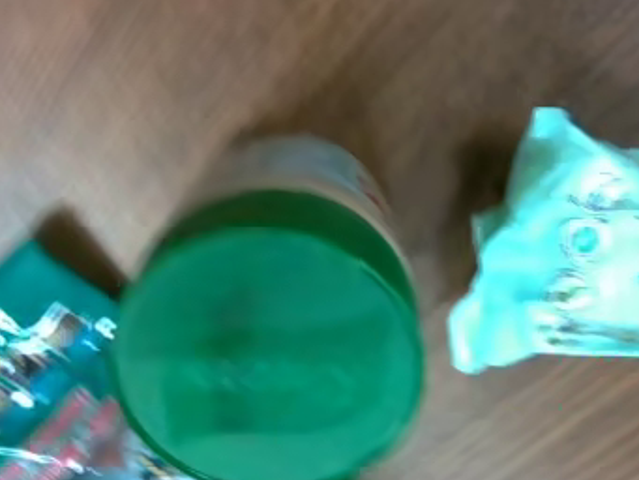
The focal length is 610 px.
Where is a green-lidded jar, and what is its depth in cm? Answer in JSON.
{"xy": [268, 351], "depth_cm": 12.2}
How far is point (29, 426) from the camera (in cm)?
21.1
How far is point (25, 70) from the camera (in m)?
0.181
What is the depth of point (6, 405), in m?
0.208
